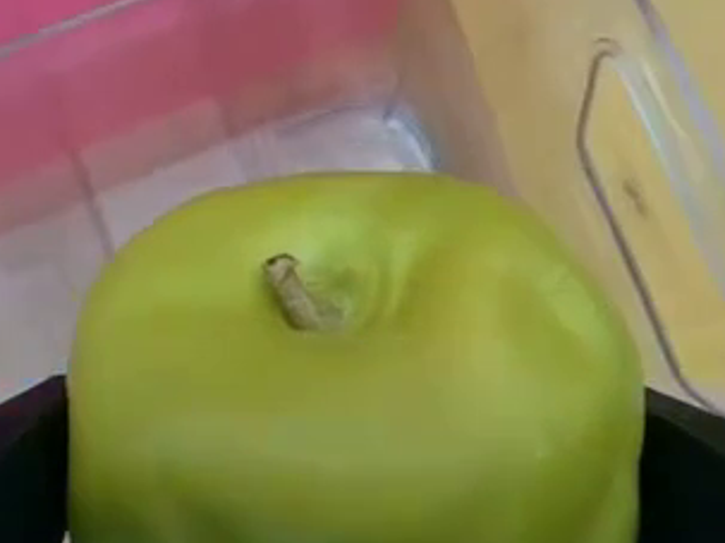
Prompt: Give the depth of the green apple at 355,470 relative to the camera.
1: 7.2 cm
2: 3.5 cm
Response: 1

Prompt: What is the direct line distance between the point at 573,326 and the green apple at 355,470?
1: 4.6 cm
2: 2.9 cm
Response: 2

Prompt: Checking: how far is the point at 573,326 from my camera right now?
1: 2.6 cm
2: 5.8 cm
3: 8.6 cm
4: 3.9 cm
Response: 3

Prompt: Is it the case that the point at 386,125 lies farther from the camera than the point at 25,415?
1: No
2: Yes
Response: 2

